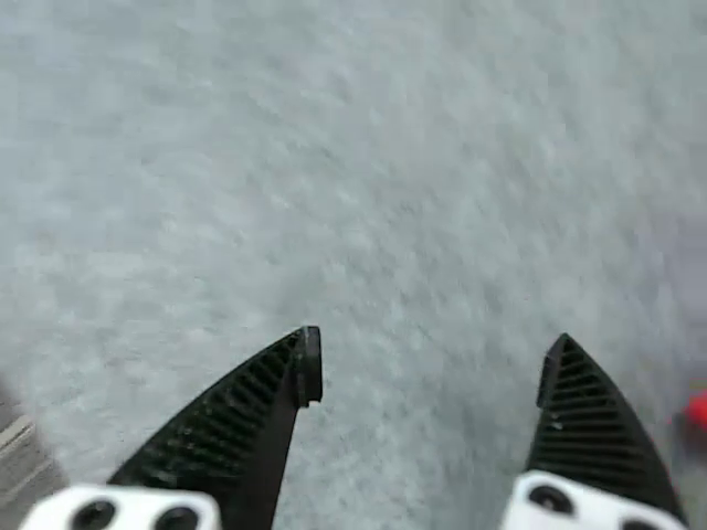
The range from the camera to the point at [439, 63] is 0.209 metres.
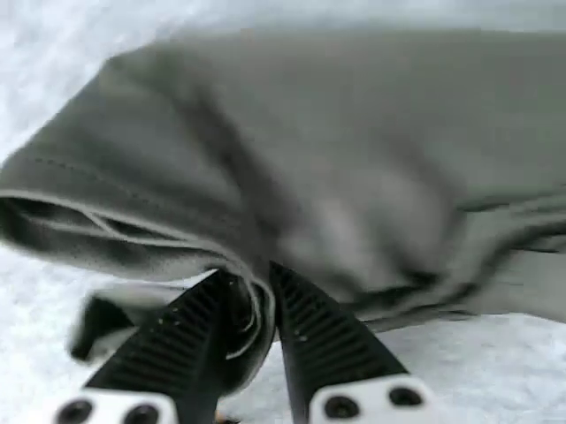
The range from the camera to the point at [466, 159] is 0.162 metres.
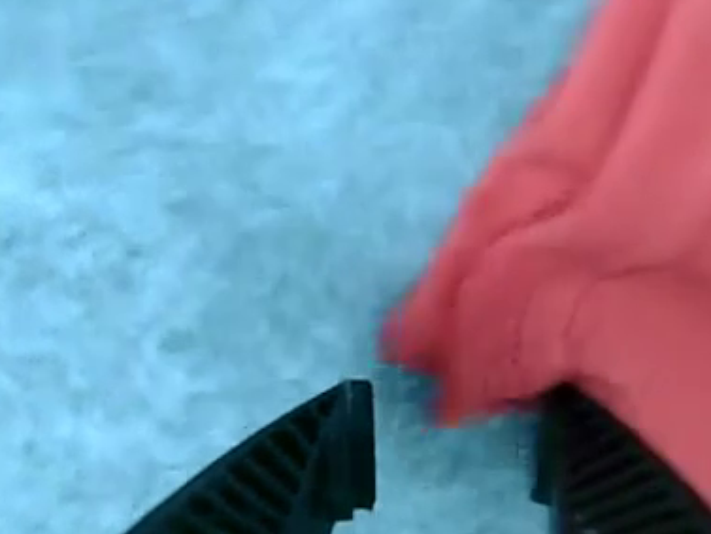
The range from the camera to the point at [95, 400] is 0.136 metres.
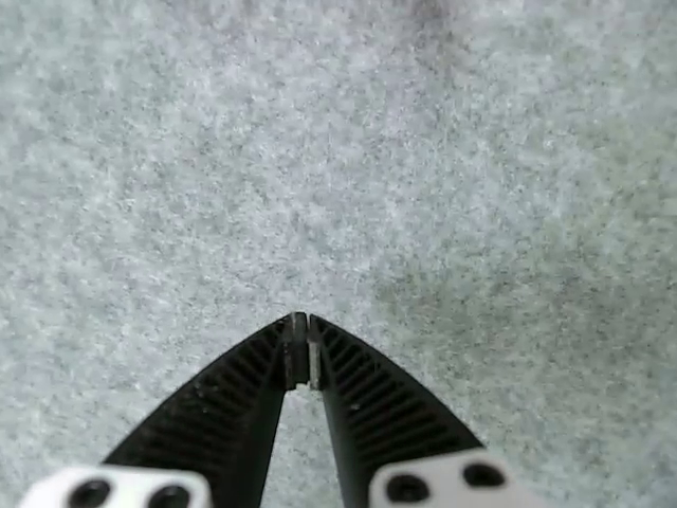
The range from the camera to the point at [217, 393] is 0.097 metres.
